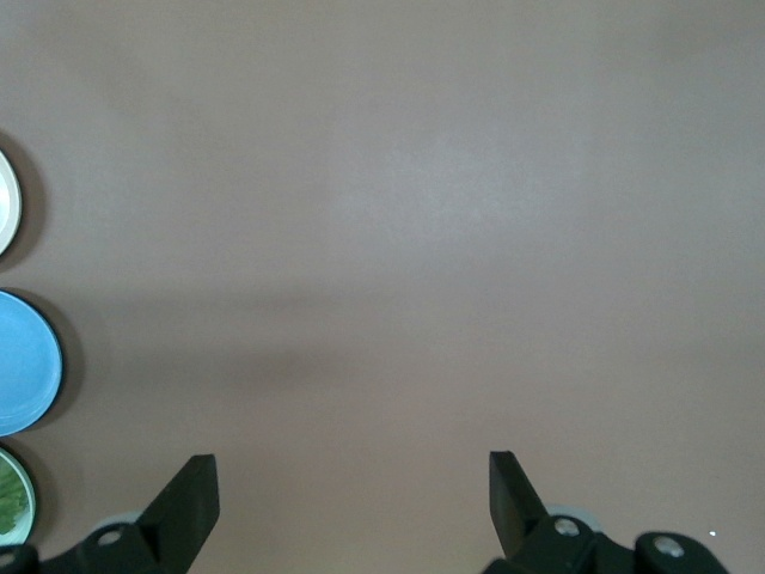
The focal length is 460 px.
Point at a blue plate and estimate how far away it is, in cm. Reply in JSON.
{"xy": [30, 352], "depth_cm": 60.6}
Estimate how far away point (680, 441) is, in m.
0.66
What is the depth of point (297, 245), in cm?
61.3
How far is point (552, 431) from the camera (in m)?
0.66
